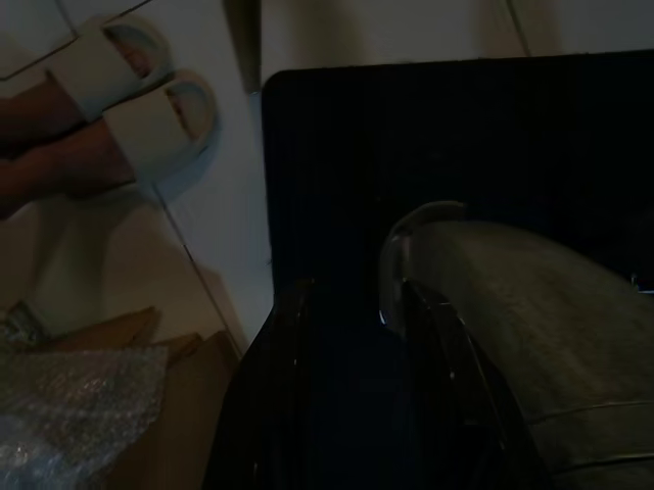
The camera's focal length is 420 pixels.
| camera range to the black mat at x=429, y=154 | 633 mm. |
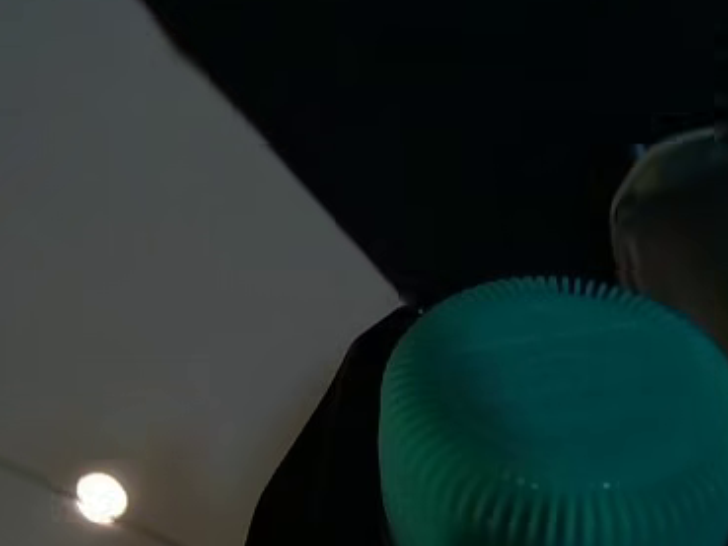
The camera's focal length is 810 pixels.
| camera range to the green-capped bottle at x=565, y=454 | 61 mm. |
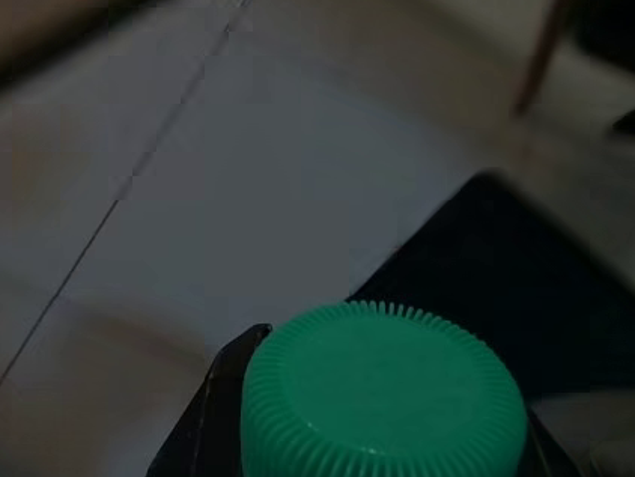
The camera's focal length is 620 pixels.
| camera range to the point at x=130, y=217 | 894 mm. |
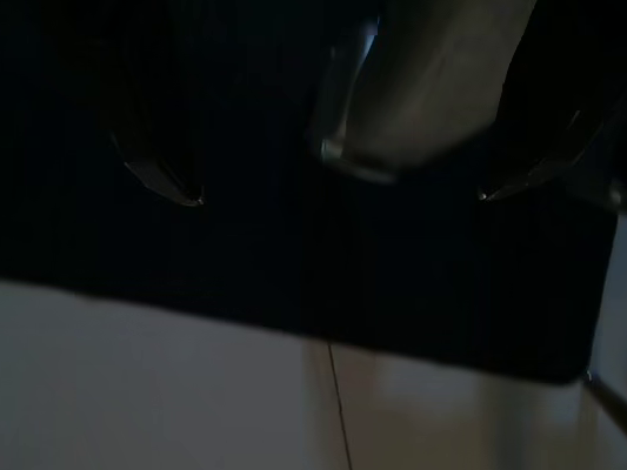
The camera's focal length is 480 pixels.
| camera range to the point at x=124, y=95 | 69 mm. |
